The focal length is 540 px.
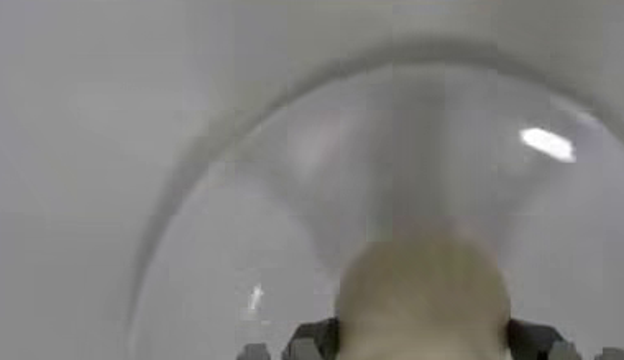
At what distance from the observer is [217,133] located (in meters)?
0.30

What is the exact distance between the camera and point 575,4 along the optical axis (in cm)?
30.8

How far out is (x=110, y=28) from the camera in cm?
30.1

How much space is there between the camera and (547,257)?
11.64 inches

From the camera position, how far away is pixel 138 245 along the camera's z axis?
296mm

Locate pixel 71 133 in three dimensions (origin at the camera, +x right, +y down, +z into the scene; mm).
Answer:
(-121, -23, 298)

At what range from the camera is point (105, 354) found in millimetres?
293

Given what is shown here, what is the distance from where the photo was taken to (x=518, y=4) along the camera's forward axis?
30.7cm

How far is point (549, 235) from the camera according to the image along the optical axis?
295 mm

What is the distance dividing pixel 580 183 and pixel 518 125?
5.1 cm

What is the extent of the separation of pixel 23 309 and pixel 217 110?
0.14 metres

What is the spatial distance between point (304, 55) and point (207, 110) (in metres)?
0.06

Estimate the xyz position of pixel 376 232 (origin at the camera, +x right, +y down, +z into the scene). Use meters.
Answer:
(0.036, 0.029, 0.294)

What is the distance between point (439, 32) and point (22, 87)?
22.1 centimetres

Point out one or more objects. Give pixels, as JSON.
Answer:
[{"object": "bun", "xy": [422, 295]}]
